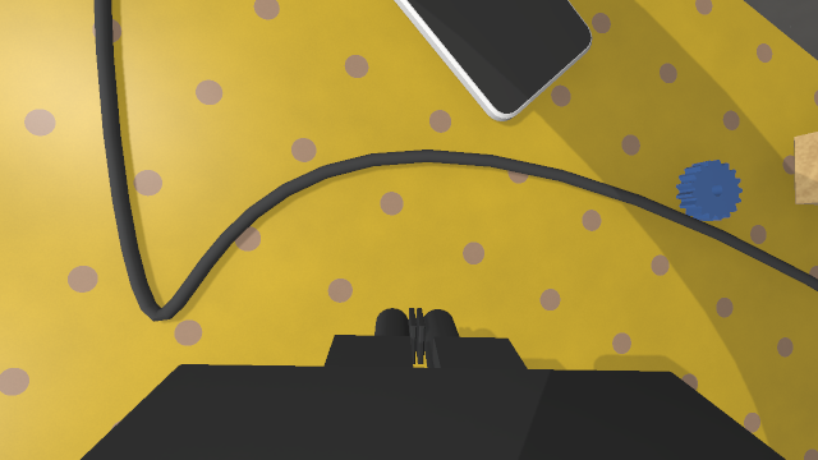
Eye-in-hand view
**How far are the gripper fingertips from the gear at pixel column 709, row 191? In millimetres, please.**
192 mm.

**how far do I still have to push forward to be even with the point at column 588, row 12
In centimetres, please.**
9.3 cm.

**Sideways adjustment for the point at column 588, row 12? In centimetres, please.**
10.4 cm to the right.

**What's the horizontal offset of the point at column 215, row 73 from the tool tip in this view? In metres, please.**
0.093 m to the left.

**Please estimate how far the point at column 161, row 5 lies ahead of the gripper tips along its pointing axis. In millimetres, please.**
59 mm.

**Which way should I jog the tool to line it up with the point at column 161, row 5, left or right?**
Left.

